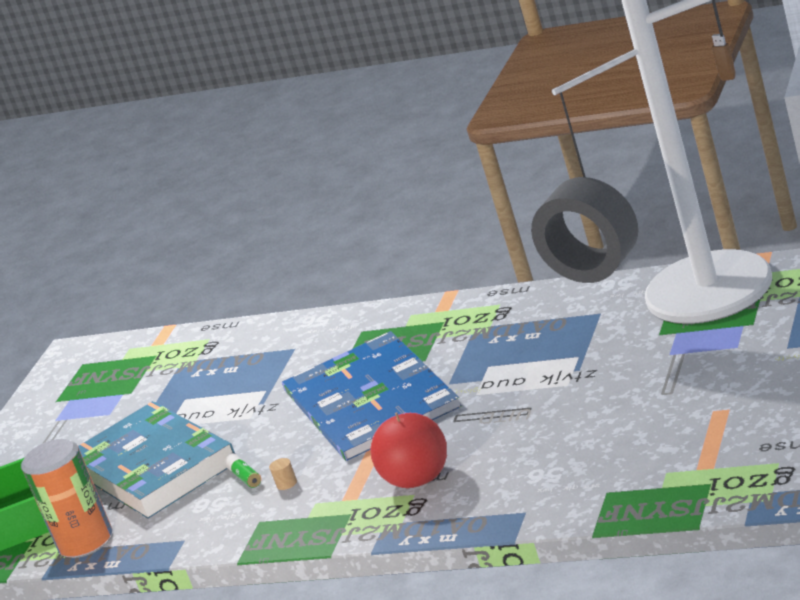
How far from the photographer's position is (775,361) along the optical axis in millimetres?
2459

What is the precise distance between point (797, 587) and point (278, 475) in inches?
40.73

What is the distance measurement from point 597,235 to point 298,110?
131.8 centimetres

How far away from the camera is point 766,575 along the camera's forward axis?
3285 millimetres

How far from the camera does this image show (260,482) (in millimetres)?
2547

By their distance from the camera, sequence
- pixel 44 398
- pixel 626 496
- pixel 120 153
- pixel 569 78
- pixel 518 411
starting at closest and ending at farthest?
pixel 626 496
pixel 518 411
pixel 44 398
pixel 569 78
pixel 120 153

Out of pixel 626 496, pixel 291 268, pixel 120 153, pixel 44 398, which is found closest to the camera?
pixel 626 496

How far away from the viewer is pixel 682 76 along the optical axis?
377.8 cm

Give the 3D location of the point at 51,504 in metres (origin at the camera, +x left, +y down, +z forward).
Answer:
(0.385, 0.226, 2.488)

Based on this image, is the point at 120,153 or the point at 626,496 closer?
the point at 626,496

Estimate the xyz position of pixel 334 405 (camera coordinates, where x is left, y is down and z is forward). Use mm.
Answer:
(76, 123, 2633)

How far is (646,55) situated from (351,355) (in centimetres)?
52.9

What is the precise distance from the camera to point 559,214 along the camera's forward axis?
2.544 meters

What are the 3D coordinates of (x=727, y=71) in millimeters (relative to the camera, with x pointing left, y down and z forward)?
(-357, -249, 2458)

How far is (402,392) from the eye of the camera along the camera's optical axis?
2.613 metres

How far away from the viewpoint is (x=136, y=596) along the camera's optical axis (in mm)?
3733

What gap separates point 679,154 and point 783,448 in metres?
0.404

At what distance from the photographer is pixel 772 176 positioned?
13.576ft

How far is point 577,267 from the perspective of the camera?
2.527m

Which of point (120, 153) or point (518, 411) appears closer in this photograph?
point (518, 411)

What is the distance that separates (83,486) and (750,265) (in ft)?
2.661

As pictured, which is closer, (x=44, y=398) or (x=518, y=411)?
(x=518, y=411)

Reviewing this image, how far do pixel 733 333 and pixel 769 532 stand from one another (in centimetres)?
38.2
